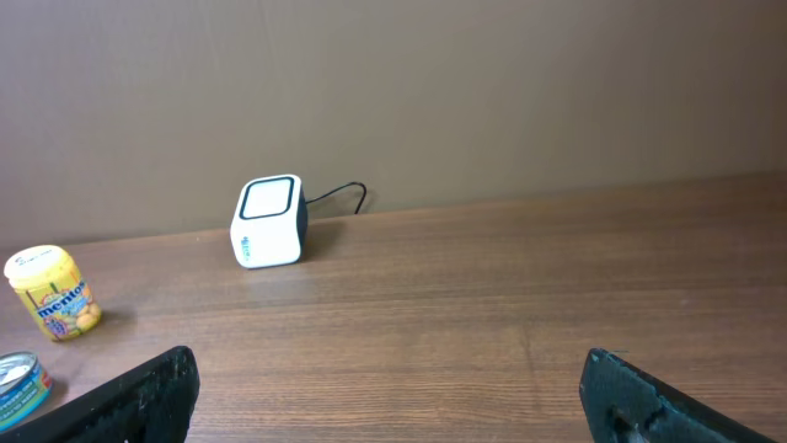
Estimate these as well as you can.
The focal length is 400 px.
(1) Is the small tin can at (26, 382) on the left or right of the gripper as seen in the photo?
A. right
B. left
Solution: B
(2) Along the gripper's pointing direction, how far is the fingertip plane from the small tin can at (26, 382)?
A. 4.1cm
B. 18.6cm
C. 39.8cm
D. 8.7cm
Solution: B
(3) In the end effector frame, what up/down move lines me up with the small tin can at (26, 382)?
A. 20.6cm up
B. 20.6cm down
Solution: B
